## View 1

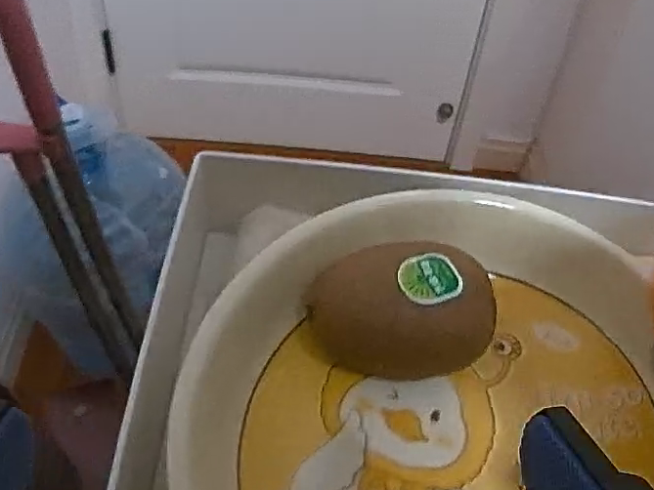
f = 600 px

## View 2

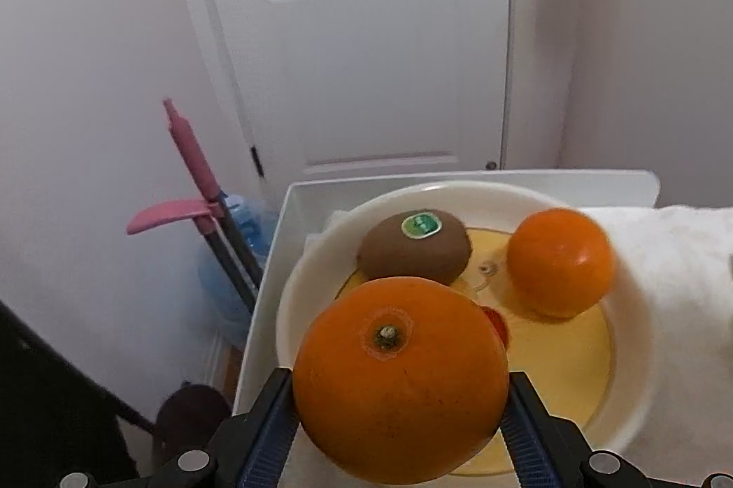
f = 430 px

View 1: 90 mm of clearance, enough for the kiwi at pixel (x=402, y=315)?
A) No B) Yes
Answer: B
